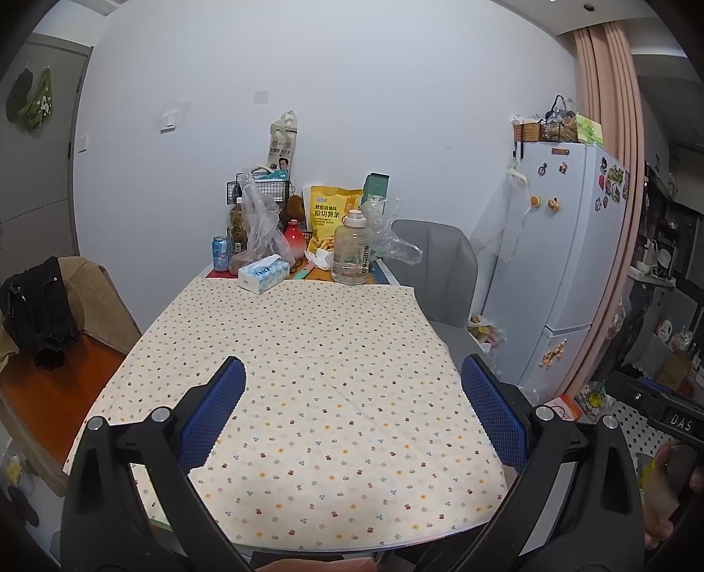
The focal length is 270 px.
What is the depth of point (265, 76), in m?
0.94
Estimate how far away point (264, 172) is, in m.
1.05
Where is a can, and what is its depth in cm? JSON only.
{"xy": [221, 245], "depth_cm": 81.7}
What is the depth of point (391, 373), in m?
0.49
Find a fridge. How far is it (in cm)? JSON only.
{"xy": [544, 298], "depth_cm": 104.0}
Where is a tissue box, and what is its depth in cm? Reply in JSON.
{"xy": [258, 276], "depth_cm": 71.3}
